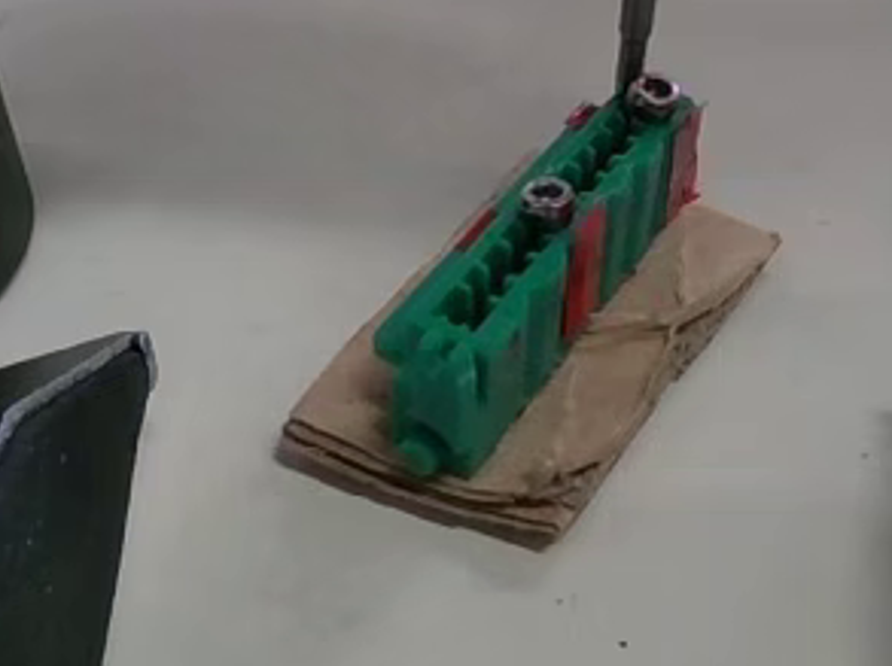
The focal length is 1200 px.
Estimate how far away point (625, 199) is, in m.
0.115
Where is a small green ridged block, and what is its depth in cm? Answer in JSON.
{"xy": [488, 323], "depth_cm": 10.0}
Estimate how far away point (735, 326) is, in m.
0.121
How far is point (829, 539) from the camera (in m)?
0.102
